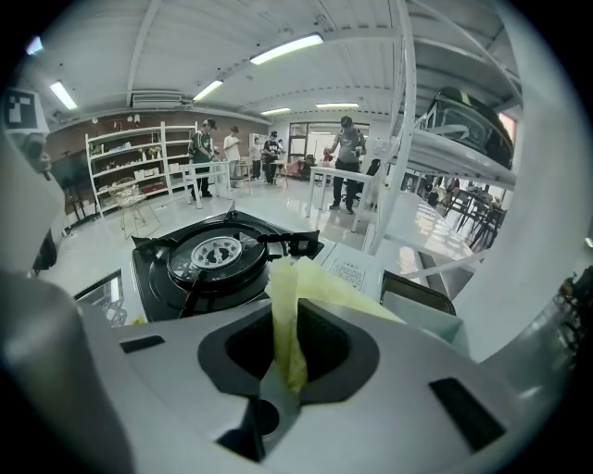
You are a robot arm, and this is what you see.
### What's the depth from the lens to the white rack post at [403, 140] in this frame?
about 0.34 m

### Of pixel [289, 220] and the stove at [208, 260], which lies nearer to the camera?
the stove at [208, 260]

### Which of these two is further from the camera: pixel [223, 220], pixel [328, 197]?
pixel [328, 197]

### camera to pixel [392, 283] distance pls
about 0.24 m

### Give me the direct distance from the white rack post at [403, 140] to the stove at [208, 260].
about 0.62 m

